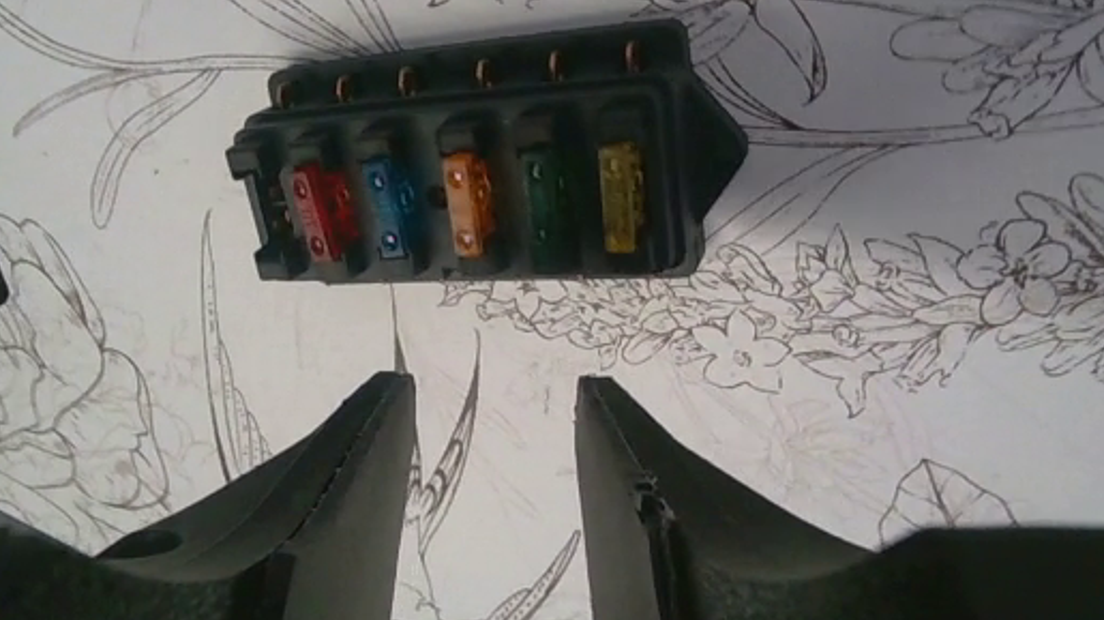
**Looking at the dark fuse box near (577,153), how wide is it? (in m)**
0.048 meters.

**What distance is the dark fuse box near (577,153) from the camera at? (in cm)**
15.5 centimeters.

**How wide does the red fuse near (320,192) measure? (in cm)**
1.1 centimeters.

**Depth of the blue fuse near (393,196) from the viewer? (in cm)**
16.6 centimeters.

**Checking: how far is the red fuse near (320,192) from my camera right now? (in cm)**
17.0 centimeters.

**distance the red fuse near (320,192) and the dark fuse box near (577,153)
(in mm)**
53 millimeters.

